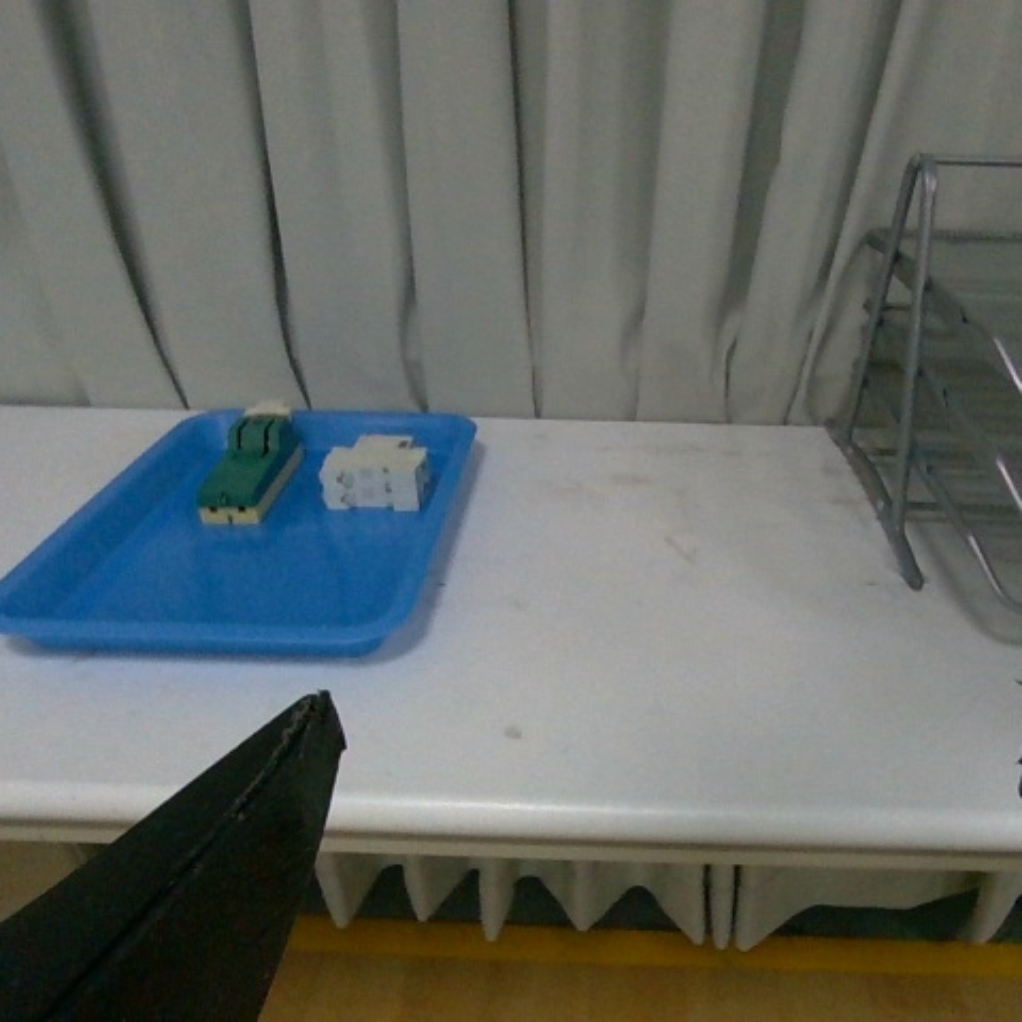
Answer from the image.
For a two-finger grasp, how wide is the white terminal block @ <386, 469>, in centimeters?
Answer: 8.2 cm
